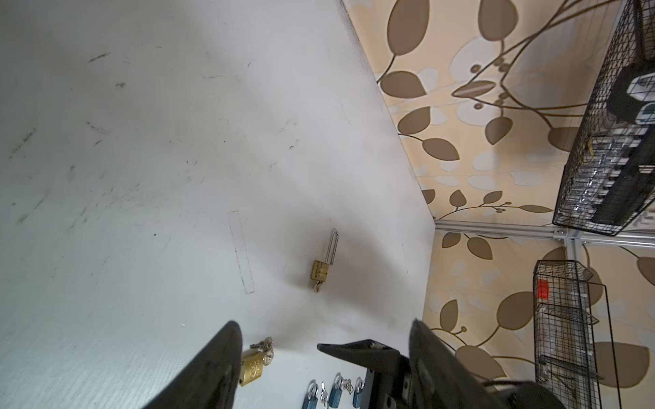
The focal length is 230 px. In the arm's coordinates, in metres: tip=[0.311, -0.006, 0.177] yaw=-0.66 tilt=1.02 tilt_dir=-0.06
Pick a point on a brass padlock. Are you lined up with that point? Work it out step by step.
Brass padlock: pixel (319, 269)
Going straight down, the gripper lands at: (165, 273)
Offset right in the picture ≈ 0.192 m
Offset up in the picture ≈ -0.029 m
Picture right, in the arm's axes = (cos(yaw), sin(yaw)) = (cos(-0.66), sin(-0.66)) = (0.790, -0.613)
Picture up, in the arm's axes = (-sin(yaw), cos(yaw)) = (0.613, 0.790)
Move = offset right × picture right + offset up × picture up = 0.192 × (0.790, -0.613) + (-0.029) × (0.613, 0.790) = (0.134, -0.141) m
Goal = tip + move = (0.311, -0.006) + (0.134, -0.141) = (0.445, -0.147) m
Length of the move = √(0.134² + (-0.141)²) = 0.195 m
Lined up (within 0.02 m)? 0.195 ≥ 0.02, so no
